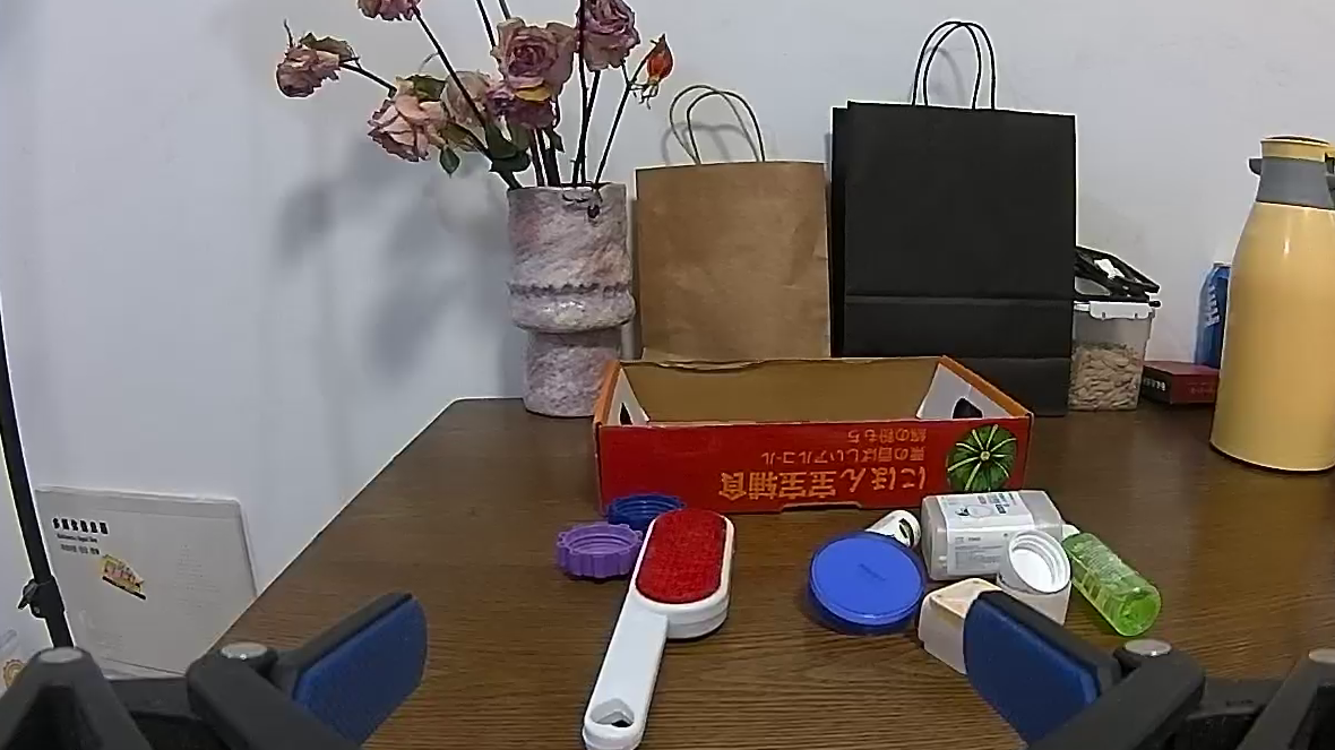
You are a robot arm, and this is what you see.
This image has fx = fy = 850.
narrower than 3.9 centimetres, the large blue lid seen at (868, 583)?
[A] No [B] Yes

[A] No

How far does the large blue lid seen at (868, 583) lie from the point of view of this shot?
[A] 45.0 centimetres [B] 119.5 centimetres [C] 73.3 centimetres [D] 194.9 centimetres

[A] 45.0 centimetres

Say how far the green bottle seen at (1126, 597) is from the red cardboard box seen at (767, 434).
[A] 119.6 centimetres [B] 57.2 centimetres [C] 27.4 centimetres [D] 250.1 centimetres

[C] 27.4 centimetres

